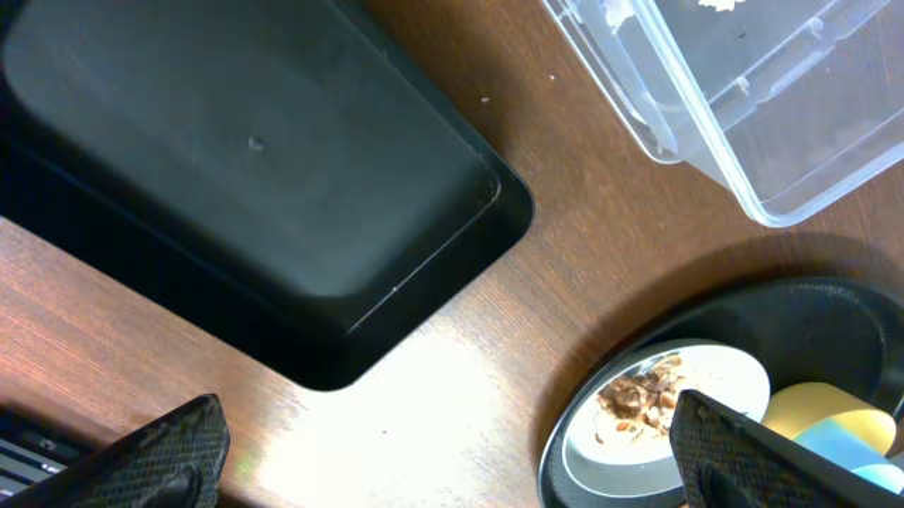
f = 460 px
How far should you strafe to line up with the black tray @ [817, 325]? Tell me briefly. Just about 311 mm to the right.
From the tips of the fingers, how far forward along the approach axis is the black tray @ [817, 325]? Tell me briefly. Still 252 mm.
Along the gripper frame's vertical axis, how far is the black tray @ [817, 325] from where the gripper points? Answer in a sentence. The gripper should go 152 mm down.
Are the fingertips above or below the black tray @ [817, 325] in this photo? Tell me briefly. The fingertips appear below the black tray @ [817, 325] in the photo.
